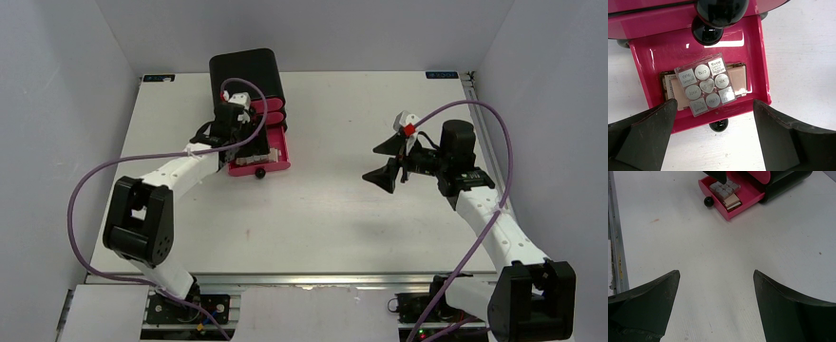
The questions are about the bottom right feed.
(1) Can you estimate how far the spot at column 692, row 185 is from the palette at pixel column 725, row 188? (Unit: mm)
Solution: 149
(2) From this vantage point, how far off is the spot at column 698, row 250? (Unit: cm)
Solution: 37.9
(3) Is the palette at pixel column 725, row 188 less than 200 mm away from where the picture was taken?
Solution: no
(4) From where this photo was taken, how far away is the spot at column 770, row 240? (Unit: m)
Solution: 0.381
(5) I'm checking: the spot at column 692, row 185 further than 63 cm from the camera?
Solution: no
